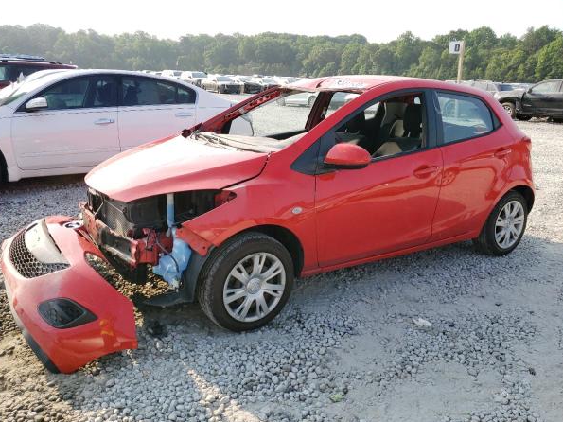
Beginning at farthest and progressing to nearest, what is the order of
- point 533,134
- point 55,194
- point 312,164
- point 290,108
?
1. point 533,134
2. point 55,194
3. point 290,108
4. point 312,164

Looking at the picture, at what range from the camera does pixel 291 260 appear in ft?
12.1

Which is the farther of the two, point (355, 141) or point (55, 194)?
point (55, 194)

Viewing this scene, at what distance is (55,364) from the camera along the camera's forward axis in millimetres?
2956

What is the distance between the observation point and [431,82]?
451 cm

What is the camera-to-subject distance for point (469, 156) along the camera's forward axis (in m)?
4.56

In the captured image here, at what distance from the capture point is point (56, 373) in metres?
3.03

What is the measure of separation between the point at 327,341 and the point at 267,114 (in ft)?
7.53

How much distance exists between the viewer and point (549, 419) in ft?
9.47

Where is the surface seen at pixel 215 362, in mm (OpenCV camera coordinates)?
(-416, 953, 3272)

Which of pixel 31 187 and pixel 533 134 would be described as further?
pixel 533 134

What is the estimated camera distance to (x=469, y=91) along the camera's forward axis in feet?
16.1

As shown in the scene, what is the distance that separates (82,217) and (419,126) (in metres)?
2.84

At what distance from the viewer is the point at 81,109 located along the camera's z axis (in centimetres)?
704

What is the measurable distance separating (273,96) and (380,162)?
1.34m

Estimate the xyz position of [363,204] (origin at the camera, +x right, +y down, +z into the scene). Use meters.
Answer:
(0.62, -0.05, 3.92)

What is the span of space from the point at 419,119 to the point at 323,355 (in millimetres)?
2180

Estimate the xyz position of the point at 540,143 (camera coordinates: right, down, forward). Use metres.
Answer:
(6.70, -1.75, 13.62)

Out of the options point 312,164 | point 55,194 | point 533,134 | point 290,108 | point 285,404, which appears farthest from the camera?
point 533,134

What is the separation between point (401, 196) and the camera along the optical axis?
4.13 meters

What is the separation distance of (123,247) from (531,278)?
11.8 feet

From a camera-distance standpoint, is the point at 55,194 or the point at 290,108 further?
the point at 55,194

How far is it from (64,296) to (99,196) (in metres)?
0.94
